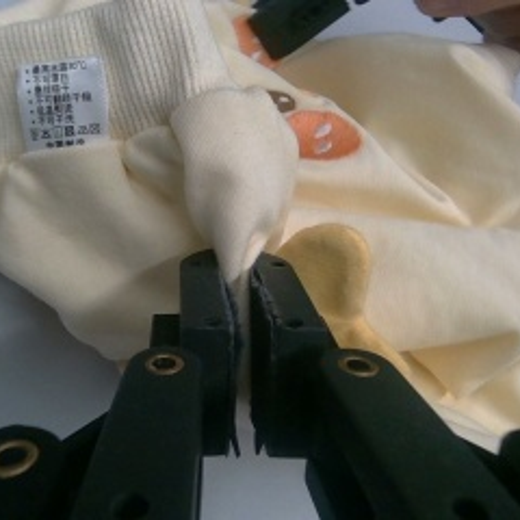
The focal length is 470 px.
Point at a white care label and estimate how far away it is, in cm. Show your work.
Position in the image: (61, 85)
Edges: (19, 109), (107, 98)
Apparent size = √((107 - 19)² + (109 - 98)²) = 89 px
True size ≈ 2.1 cm
Depth = focal length × true size / apparent size = 470 × 2.1 / 89 = 11.1 cm
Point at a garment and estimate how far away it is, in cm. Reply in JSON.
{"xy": [252, 154], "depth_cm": 10.1}
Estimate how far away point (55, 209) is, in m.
0.107
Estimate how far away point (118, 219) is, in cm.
10.8
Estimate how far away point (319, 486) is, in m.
0.071
